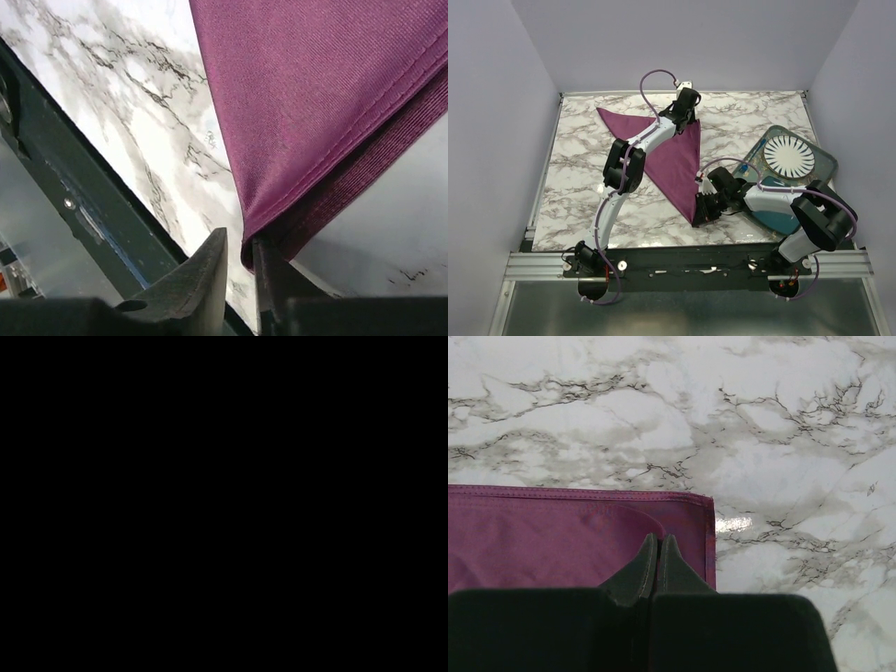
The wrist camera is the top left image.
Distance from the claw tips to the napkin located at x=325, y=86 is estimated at 7cm.
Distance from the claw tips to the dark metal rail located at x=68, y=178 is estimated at 20cm.
